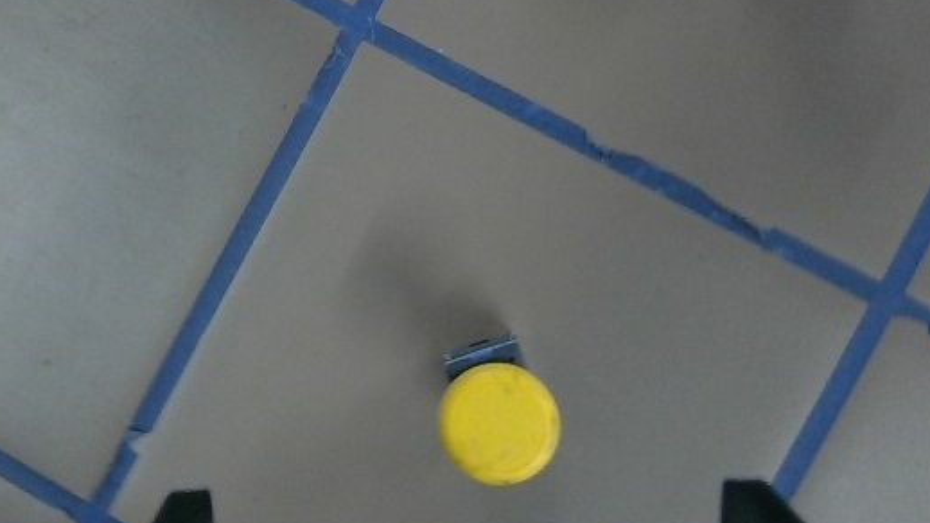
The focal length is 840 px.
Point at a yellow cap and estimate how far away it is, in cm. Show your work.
Location: (498, 410)
Endpoints: (499, 363), (499, 484)
Span in pixels = 484 − 363 = 121 px
Real span ≈ 3.8 cm
Depth = focal length × real span / span in pixels = 840 × 3.8 / 121 = 26.4 cm
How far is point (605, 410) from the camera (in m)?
0.34
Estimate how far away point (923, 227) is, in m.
0.33
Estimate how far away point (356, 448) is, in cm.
34.8
